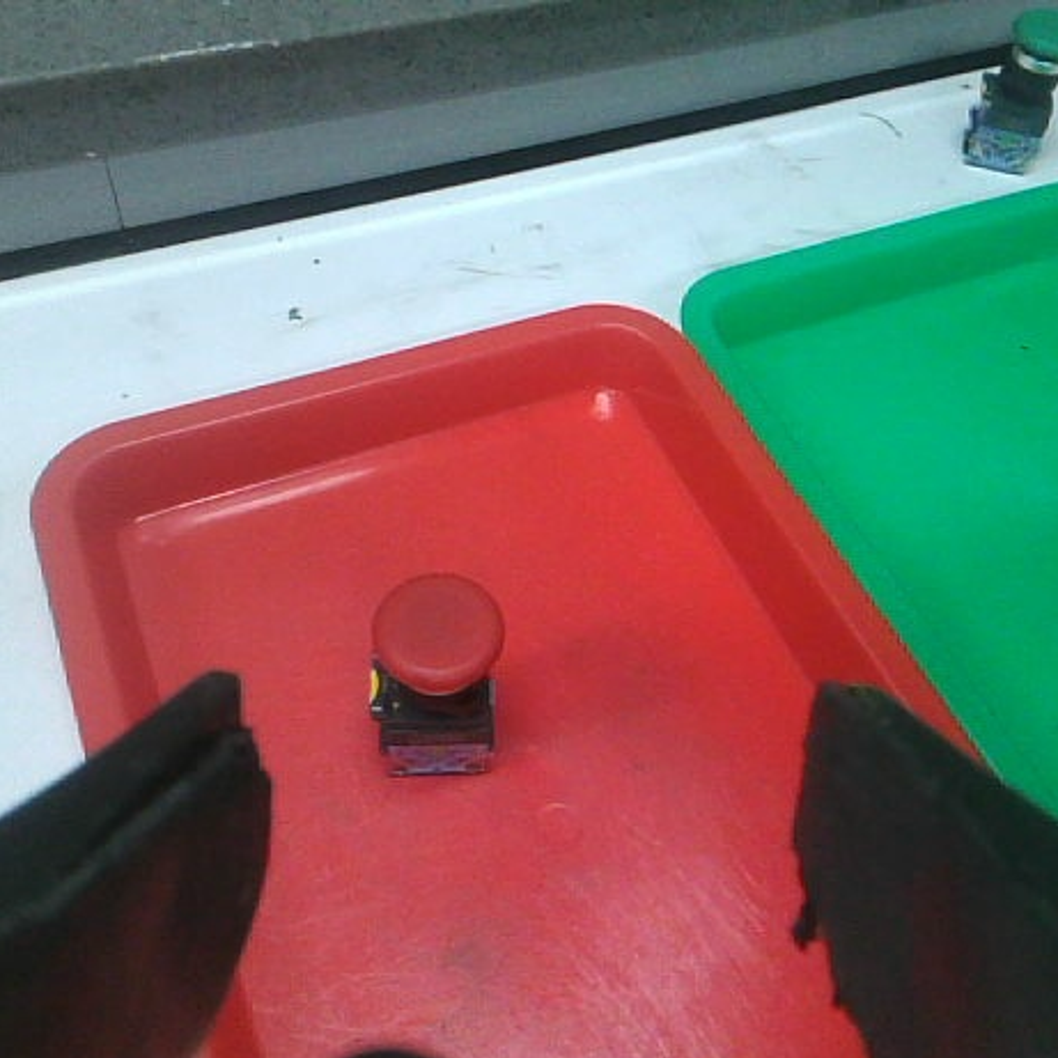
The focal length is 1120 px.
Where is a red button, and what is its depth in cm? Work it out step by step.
Location: (437, 629)
Edges: (383, 598), (491, 663)
Span in pixels = √((491 − 383)² + (663 − 598)²) = 126 px
True span ≈ 3.7 cm
Distance = focal length × true span / span in pixels = 1120 × 3.7 / 126 = 32.9 cm
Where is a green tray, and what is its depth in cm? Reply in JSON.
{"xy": [1017, 400], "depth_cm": 50.7}
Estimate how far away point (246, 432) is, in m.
0.429
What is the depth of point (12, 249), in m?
0.502
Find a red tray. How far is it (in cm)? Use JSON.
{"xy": [558, 923], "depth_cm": 35.2}
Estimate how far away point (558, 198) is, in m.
0.571
